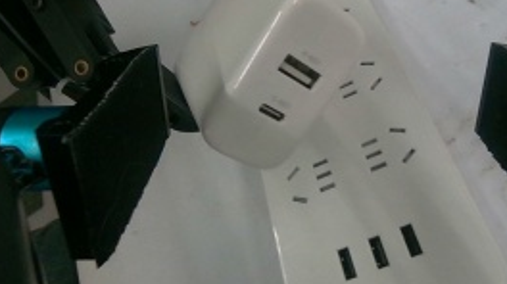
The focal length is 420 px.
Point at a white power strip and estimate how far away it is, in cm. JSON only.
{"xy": [392, 215], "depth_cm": 17.3}
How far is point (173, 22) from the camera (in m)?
0.354
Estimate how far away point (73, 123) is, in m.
0.072
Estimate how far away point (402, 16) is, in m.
0.259
